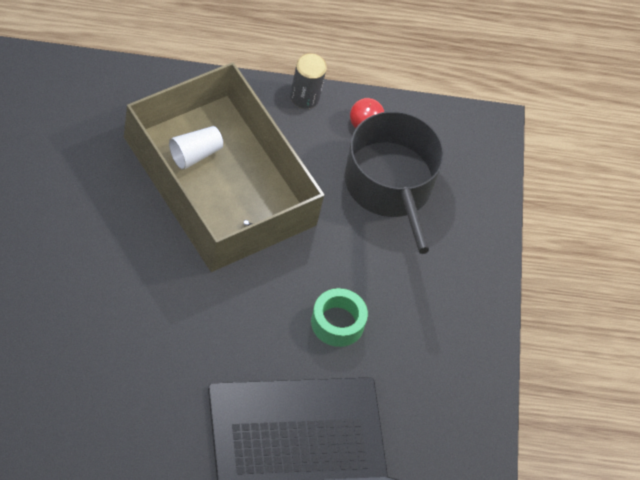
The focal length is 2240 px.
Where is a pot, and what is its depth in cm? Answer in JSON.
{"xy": [394, 167], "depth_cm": 486.7}
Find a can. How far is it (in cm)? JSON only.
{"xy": [308, 80], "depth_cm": 483.0}
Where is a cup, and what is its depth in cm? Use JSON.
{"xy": [195, 146], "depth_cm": 475.0}
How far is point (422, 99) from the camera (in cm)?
497.9
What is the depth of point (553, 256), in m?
5.62
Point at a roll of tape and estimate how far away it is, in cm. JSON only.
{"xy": [332, 331], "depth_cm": 457.7}
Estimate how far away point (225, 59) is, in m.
5.80
